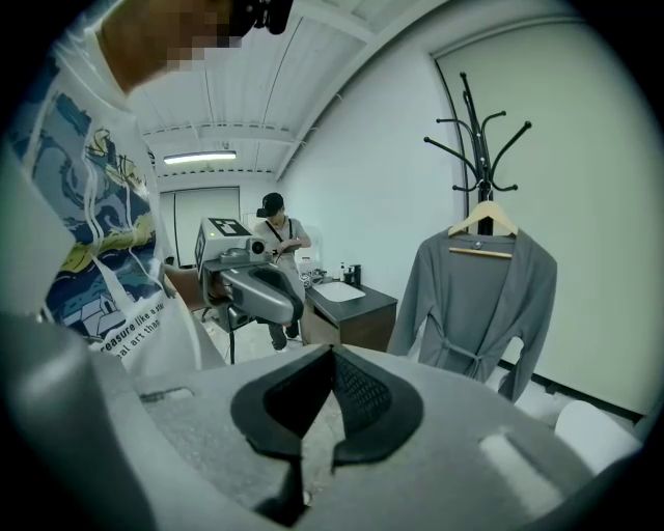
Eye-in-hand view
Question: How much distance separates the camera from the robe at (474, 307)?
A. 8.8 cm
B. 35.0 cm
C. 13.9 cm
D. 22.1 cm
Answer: B.

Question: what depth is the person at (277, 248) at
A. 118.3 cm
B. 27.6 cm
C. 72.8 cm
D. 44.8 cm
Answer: A.

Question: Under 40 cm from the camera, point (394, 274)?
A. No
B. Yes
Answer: A.

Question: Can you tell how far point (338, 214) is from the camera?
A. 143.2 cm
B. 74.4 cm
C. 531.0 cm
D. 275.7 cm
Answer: A.

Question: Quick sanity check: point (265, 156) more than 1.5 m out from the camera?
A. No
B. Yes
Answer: B.

